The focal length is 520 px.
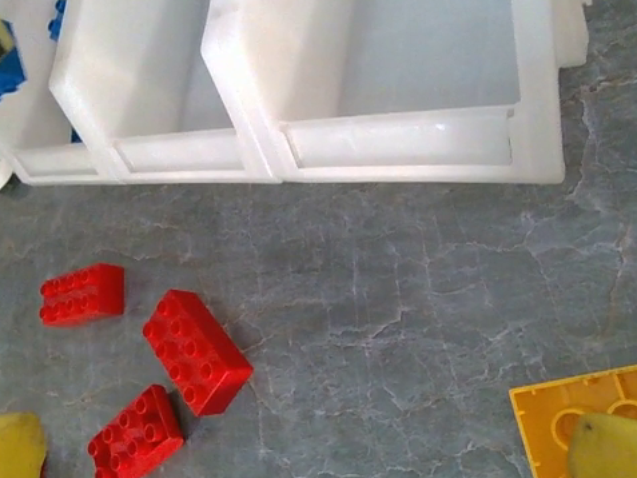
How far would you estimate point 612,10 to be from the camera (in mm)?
202

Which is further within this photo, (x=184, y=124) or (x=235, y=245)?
(x=184, y=124)

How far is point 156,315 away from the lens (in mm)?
285

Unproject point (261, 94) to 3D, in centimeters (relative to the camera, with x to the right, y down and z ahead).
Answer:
(-2.4, -5.9, 21.3)

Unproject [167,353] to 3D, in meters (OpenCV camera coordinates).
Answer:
(-0.079, 0.060, 0.270)

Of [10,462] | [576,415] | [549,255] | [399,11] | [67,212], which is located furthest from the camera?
[67,212]

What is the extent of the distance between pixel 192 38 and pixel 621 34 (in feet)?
0.799

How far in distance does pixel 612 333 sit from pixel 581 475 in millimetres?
107

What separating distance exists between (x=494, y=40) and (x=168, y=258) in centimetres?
21.4

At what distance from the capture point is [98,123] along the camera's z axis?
28.3 centimetres

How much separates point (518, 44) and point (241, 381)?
196mm

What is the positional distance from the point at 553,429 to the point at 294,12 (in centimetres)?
19.0

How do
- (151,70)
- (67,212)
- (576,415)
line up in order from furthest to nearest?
(67,212), (151,70), (576,415)

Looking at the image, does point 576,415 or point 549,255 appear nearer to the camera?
point 576,415

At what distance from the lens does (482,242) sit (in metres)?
0.213

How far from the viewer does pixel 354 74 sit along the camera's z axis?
0.261 meters

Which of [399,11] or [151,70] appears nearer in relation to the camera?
[399,11]

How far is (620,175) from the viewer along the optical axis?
0.190 meters

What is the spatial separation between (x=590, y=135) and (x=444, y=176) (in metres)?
0.058

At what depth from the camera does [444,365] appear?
21.2cm

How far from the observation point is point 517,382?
0.196 m

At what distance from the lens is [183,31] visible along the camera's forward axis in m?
0.328

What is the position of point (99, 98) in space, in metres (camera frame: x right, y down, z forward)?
(-0.120, -0.077, 0.282)
